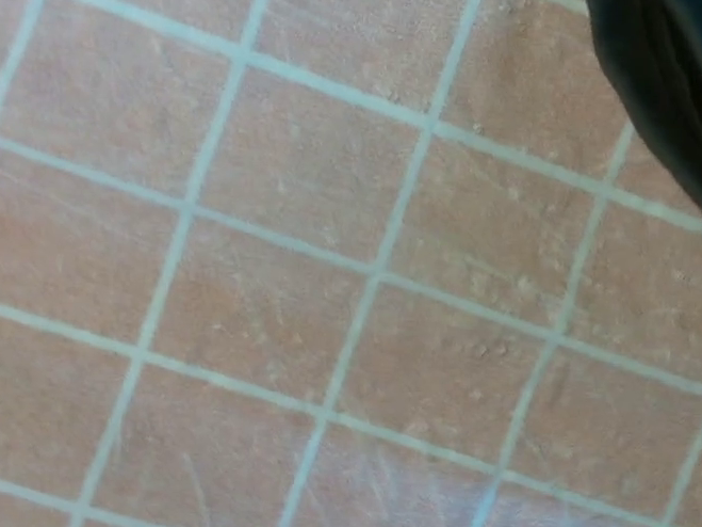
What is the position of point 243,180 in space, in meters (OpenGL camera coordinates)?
(-0.026, 0.020, -0.244)

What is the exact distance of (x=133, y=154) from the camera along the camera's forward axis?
0.800 ft

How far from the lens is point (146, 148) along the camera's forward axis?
24.4cm

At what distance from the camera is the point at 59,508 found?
0.826 feet

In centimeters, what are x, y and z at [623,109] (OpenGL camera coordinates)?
(7.0, 4.0, -24.2)

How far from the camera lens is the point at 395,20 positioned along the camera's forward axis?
24.0cm

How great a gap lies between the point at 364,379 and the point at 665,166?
0.309 ft

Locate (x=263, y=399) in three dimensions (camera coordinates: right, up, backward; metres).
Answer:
(-0.022, -0.035, -0.250)

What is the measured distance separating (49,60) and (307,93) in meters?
0.06

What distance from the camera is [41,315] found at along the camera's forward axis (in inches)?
9.77

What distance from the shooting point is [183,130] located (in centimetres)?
24.3

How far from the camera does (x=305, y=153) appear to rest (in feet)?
0.80

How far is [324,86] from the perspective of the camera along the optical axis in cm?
24.2

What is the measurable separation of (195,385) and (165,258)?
33 millimetres

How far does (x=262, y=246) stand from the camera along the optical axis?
0.25m

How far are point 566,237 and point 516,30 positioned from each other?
0.05 m

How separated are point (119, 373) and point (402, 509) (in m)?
0.08

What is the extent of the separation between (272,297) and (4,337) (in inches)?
2.56
